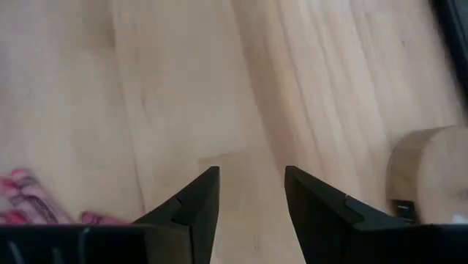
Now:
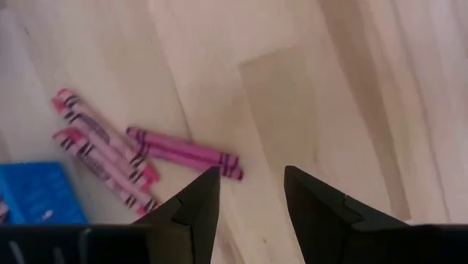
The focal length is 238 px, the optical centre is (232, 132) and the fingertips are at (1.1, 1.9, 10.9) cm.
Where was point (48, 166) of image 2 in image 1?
out of view
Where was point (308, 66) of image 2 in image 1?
[253, 165]
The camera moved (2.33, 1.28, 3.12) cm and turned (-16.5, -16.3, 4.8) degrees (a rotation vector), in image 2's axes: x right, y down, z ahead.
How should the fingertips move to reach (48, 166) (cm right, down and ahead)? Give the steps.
Same point in image 1: out of view, so can't triangulate
Depth by eye ≈ 16.1 cm
Right of the camera ≈ -12.6 cm
Down from the camera ≈ 2.3 cm
From the fingertips = (right, down, depth) − fingertips = (-12.6, 2.3, 16.1) − (1.1, 1.9, 10.9) = (-13.7, 0.4, 5.2) cm
Would closing now pinch that exact spot? no
